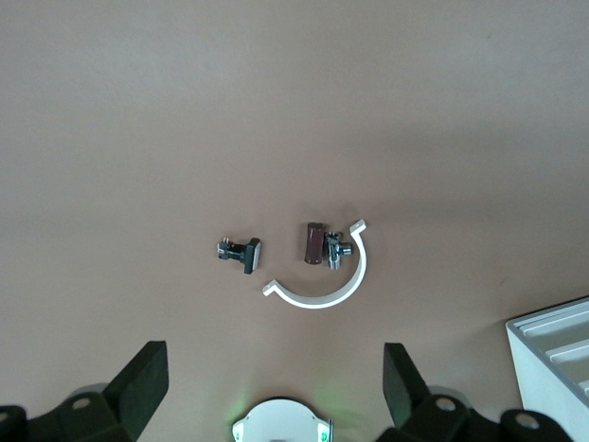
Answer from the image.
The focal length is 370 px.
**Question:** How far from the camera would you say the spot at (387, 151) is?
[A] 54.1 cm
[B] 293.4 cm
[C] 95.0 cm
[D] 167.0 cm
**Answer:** A

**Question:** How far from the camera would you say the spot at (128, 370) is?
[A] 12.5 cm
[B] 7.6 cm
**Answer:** A

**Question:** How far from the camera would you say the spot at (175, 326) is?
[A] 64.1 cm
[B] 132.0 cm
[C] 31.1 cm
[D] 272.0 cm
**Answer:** A

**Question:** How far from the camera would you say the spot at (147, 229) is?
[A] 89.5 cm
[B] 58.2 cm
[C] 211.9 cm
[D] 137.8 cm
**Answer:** B

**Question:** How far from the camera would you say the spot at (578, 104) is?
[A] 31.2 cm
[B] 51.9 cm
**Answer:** B

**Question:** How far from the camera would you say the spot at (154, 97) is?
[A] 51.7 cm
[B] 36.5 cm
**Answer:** A

